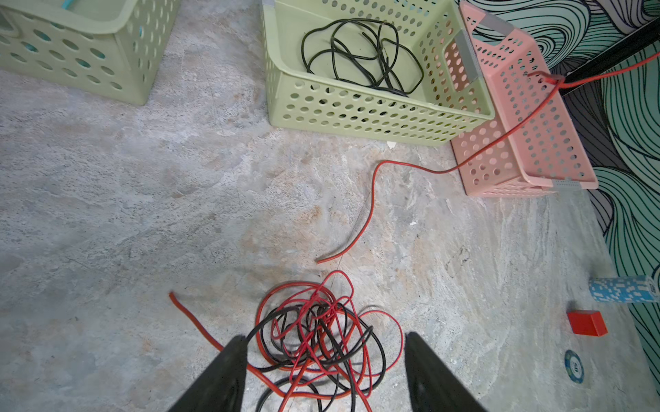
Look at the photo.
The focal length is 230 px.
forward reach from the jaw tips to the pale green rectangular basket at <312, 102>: 0.19 m.
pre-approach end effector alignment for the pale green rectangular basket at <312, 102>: Left by 0.01 m and up by 0.07 m.
